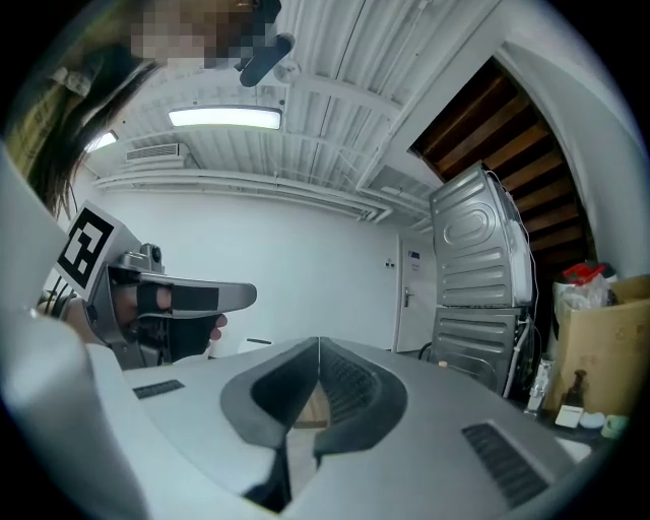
### Let me know the depth of the spot at (428, 310). Use m. Digits only.
2.40

### please estimate depth for the spot at (464, 259)
Use m. Digits only.
0.70

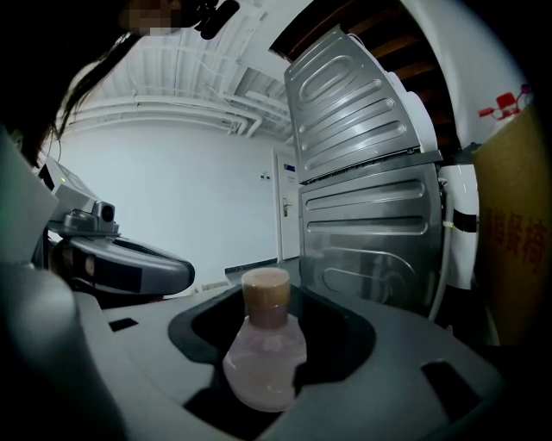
### Let me know the depth of the spot at (251, 121). Use m. Digits only.
1.71

### please estimate depth for the spot at (178, 125)
Use m. Digits only.
1.36

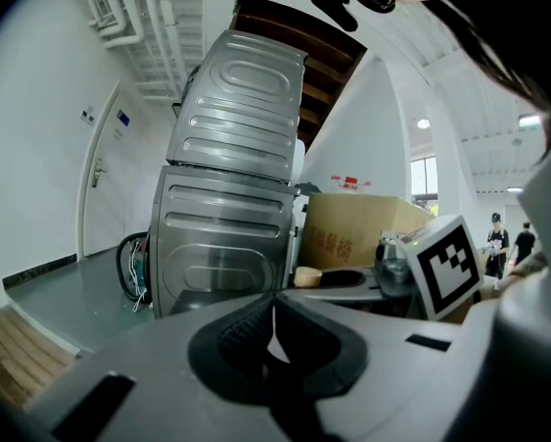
### Let me know the depth of the spot at (215, 277). Use m. Digits only.
0.48

### please estimate depth for the spot at (220, 191)
Use m. Digits only.
0.49

